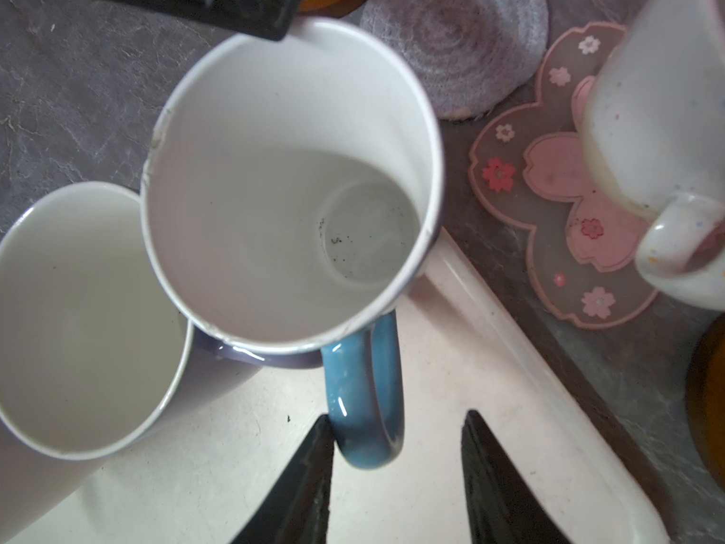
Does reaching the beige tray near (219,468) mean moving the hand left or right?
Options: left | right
left
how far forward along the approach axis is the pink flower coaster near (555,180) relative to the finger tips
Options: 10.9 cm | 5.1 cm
10.9 cm
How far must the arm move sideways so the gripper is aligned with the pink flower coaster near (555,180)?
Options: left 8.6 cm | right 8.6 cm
right 8.6 cm
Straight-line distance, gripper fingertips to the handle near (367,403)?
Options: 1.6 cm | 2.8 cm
1.6 cm
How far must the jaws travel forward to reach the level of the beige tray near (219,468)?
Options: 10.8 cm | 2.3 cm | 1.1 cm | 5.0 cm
5.0 cm
